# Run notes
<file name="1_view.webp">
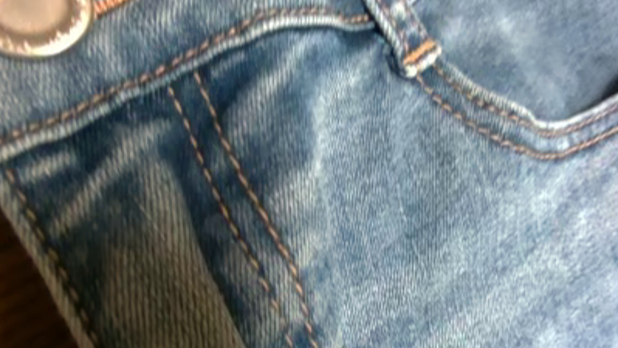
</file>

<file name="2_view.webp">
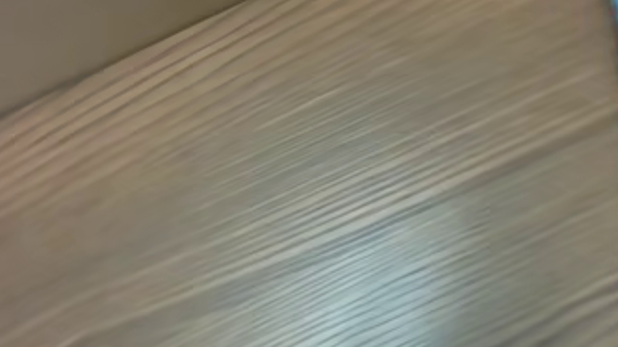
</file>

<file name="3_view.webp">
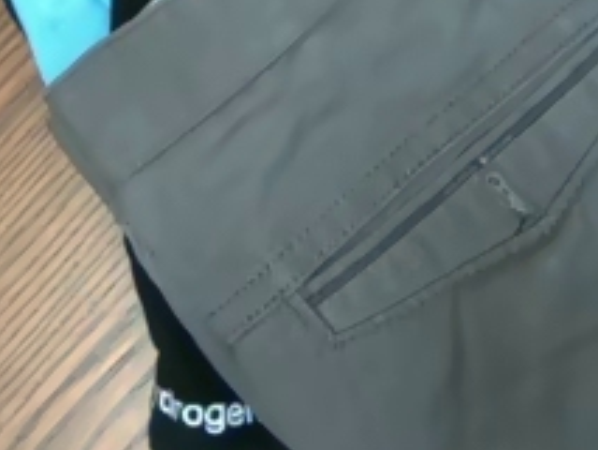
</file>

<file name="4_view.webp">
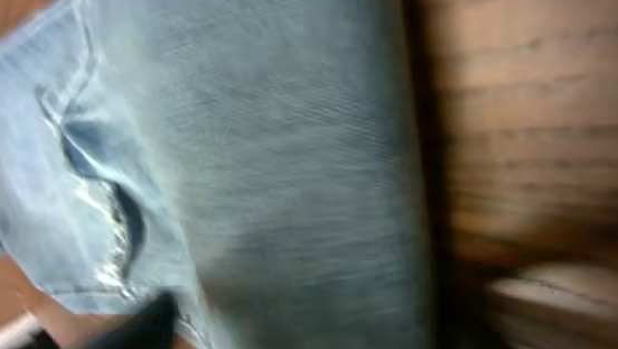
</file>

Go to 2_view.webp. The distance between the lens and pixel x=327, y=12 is 15.1 inches.
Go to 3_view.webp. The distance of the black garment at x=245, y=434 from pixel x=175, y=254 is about 2.4 inches.
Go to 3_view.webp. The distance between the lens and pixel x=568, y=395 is 10.2 inches.
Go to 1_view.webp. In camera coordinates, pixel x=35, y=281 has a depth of 4.3 inches.
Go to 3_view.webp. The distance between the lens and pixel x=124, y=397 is 12.3 inches.
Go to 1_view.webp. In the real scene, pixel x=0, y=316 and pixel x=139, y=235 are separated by 1.9 inches, point to point.
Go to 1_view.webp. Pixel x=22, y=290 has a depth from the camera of 4.3 inches.
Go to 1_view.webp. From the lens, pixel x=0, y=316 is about 4.1 inches away.
